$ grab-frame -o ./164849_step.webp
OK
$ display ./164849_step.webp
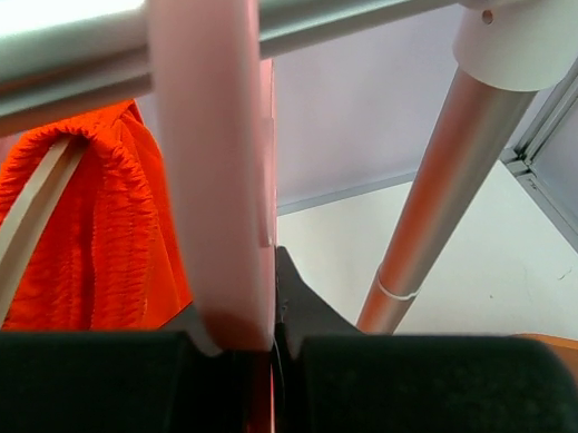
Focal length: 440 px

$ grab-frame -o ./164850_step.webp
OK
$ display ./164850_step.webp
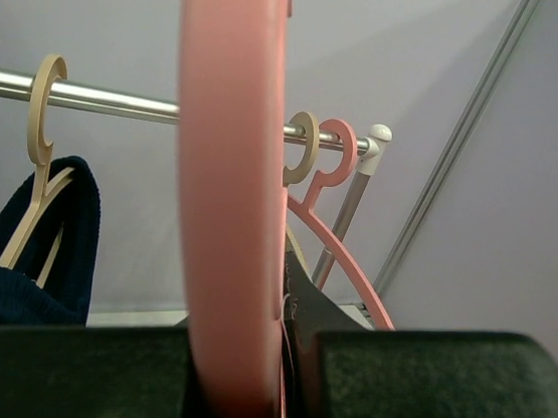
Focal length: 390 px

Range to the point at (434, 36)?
82.0 centimeters
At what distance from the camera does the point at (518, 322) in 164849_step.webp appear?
58.2 centimeters
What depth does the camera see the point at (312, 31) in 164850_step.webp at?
70.5 centimeters
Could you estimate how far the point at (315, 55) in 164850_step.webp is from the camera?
73.1 centimeters
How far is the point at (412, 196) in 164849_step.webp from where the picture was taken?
15.3 centimeters
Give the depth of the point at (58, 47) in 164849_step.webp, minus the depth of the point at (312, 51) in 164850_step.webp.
-67.4 centimeters
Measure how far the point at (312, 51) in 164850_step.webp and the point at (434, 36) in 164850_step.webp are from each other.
29.2 centimeters
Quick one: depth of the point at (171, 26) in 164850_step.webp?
60.6 centimeters
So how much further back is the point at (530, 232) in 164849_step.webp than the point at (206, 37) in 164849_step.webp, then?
61.8 centimeters
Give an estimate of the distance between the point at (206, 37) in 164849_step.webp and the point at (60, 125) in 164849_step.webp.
15.6 centimeters
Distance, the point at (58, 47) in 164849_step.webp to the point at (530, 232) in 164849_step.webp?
72.7 centimeters
